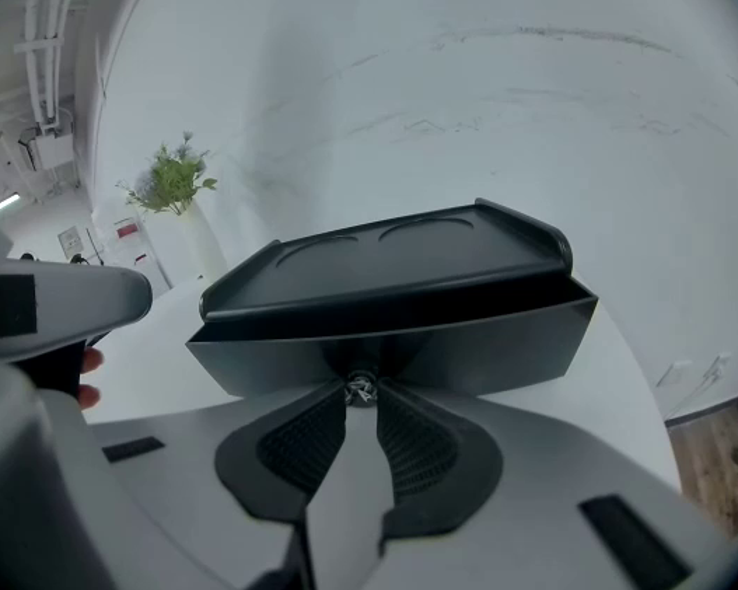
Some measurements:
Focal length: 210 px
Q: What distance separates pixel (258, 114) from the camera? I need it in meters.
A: approx. 0.310 meters
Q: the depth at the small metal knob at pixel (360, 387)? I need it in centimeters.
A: approx. 10.8 centimeters
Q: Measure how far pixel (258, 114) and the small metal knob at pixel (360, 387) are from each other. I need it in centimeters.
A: approx. 50.6 centimeters
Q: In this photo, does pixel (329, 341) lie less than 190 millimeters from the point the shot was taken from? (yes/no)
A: yes
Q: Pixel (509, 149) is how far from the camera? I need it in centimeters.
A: approx. 22.6 centimeters
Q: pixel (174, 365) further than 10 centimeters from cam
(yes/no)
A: yes
